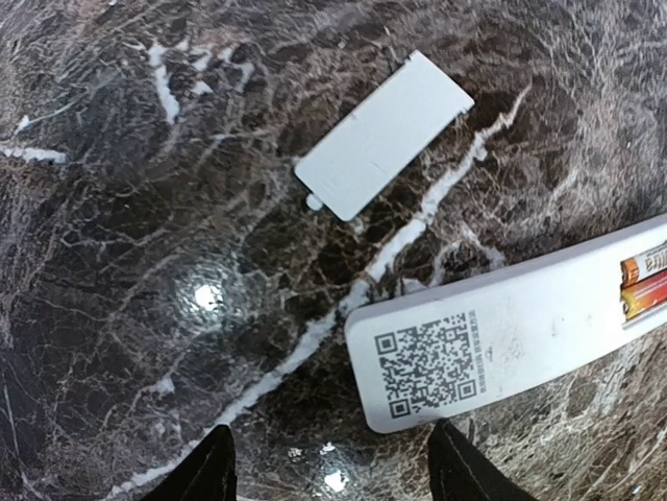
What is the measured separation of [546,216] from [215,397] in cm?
13.3

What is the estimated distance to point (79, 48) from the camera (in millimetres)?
119

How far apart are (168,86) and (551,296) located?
0.484 ft

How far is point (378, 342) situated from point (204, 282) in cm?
6.1

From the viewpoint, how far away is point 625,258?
0.087 m

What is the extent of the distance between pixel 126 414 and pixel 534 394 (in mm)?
157

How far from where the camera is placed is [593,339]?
8.7 cm

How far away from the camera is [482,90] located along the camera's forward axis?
10.9 cm

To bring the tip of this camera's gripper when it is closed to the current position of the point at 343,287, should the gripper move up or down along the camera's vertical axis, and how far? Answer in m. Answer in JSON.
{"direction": "up", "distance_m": 0.043}

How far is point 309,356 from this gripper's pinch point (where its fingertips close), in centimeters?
3.0

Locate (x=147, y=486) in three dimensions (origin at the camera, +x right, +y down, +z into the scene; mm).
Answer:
(-76, 101, 118)

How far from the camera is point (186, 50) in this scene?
11.5 centimetres

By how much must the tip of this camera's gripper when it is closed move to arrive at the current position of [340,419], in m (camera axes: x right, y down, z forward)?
(0.003, 0.003, 0.021)

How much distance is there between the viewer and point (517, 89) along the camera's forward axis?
0.108 meters

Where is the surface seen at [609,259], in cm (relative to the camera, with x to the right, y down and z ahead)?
(8.8, 0.2, 8.7)

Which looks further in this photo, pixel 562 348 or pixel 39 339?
pixel 39 339

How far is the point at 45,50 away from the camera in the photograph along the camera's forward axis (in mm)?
120

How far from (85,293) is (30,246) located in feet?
0.132

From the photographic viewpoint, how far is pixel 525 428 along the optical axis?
109 millimetres

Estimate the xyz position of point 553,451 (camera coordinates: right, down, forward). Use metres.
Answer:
(0.092, 0.080, 0.108)

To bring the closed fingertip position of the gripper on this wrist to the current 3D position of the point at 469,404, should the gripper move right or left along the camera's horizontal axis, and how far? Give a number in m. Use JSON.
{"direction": "right", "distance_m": 0.039}

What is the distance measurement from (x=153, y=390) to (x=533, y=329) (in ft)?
0.427

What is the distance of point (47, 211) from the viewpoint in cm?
12.0

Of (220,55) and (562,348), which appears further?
(220,55)
